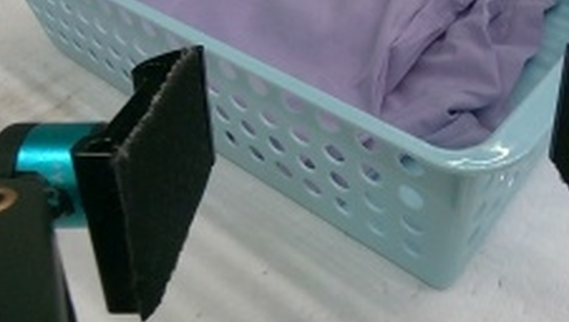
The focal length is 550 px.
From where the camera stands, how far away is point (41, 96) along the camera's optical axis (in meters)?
0.310

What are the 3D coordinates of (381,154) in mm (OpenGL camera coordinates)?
(28, 2, -157)

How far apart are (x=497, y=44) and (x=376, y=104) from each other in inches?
3.27

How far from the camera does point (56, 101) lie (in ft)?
0.999

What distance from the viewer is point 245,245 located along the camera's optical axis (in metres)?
0.227

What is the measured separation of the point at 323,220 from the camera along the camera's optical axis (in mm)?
229

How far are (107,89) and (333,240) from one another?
0.523ft

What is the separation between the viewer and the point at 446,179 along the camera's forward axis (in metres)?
0.144

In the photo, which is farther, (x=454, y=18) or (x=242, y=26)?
(x=242, y=26)

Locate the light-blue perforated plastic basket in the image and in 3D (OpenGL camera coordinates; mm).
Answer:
[461,252], at (60, -31, -182)

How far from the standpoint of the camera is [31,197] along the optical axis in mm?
72

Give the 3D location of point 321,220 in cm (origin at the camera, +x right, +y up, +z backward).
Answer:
(1.6, -2.4, -22.9)

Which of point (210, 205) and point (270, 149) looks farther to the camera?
point (210, 205)

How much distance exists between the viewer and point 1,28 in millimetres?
363

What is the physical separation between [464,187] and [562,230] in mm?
91

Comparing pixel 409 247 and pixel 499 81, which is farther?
pixel 499 81

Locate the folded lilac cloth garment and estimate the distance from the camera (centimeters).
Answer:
(361, 21), 26.9 centimeters

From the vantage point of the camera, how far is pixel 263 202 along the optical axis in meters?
0.240

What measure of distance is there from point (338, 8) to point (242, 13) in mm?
56
